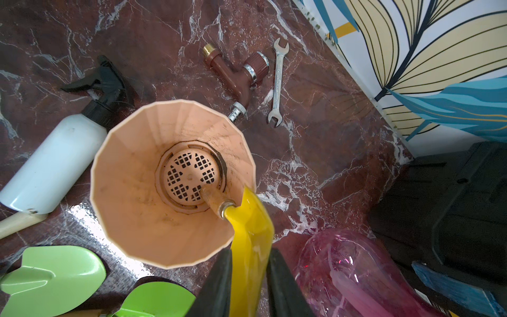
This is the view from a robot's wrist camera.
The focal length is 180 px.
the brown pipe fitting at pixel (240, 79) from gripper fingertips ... 0.25 metres.
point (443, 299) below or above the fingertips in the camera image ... Below.
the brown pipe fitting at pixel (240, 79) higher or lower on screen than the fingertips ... Higher.
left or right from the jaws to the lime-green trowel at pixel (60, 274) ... Left.
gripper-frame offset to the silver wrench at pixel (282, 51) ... 0.06 metres right, 0.10 metres up, 0.30 metres forward.
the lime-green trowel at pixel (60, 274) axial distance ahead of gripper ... 0.08 metres.
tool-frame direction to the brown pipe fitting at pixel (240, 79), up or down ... Up.
